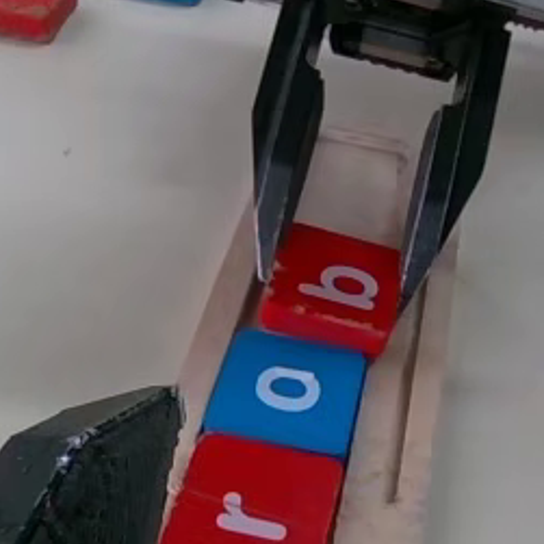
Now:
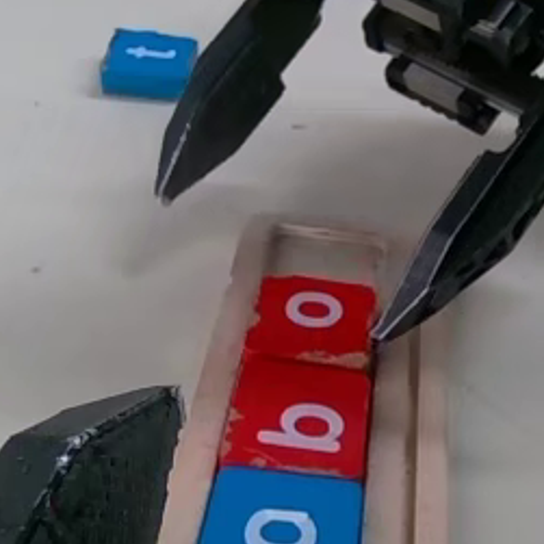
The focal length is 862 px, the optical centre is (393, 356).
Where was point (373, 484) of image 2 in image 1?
[376, 359]
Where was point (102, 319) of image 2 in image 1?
[131, 198]
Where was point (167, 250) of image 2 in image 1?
[193, 140]
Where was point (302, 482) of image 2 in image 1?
[311, 348]
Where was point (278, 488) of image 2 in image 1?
[289, 351]
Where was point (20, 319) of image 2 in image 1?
[55, 192]
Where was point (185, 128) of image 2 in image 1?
moved
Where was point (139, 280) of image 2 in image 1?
[166, 165]
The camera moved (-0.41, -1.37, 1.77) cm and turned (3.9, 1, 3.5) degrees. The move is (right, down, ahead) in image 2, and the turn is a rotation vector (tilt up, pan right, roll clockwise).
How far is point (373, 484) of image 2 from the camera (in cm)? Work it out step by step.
Same point in image 1: (376, 359)
Lens distortion: small
Without the rotation = (376, 359) rotated by (-3.9, -1, -3.5) degrees = (363, 419)
Shift in y = 419 − 484 = -65 px
Pixels from centre = 419 − 356 = 63 px
Depth = (focal length × move down − pixels from centre × move ahead) / shift = (862 × (-1.37) − 63 × 1.77) / (-65) = (-1180.94 − 111.51) / (-65) = -1292.45 / (-65) = 19.9 cm
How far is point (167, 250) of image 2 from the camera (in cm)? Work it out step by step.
Same point in image 1: (193, 140)
Lens distortion: small
Without the rotation = (193, 140) rotated by (-3.9, -1, -3.5) degrees = (169, 213)
Shift in y = 213 − 250 = -37 px
Pixels from centre = 213 − 356 = -143 px
Depth = (focal length × move down − pixels from centre × move ahead) / shift = (862 × (-1.37) − (-143) × 1.77) / (-37) = (-1180.94 − (-253.11)) / (-37) = -927.83 / (-37) = 25.1 cm
